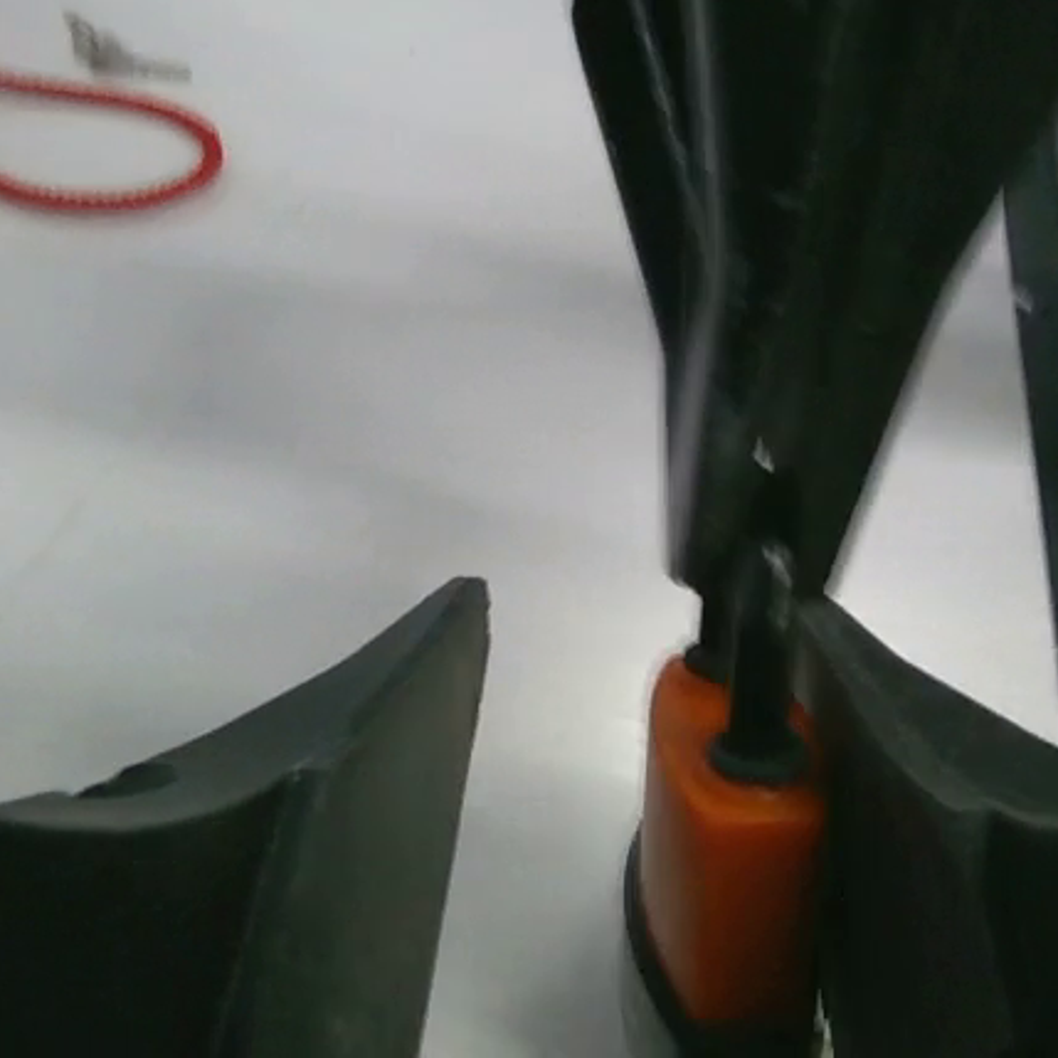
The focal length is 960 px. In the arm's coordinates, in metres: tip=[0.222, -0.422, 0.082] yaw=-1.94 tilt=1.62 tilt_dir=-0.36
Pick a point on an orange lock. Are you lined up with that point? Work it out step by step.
Orange lock: at (723, 866)
Going straight down, the gripper lands at: (572, 790)
Offset right in the picture ~ 0.006 m
Offset up in the picture ~ -0.050 m
Picture right, in the arm's axes = (cos(yaw), sin(yaw)) = (cos(-1.94), sin(-1.94)) = (-0.361, -0.933)
Picture up, in the arm's axes = (-sin(yaw), cos(yaw)) = (0.933, -0.361)
Move = offset right * picture right + offset up * picture up = 0.006 * (-0.361, -0.933) + (-0.050) * (0.933, -0.361) = (-0.049, 0.012) m
New position = tip + move = (0.222, -0.422) + (-0.049, 0.012) = (0.173, -0.410) m
Length of the move = sqrt((-0.049)**2 + 0.012**2) = 0.050 m
Lined up (within 0.02 m)? 0.050 >= 0.02, so no
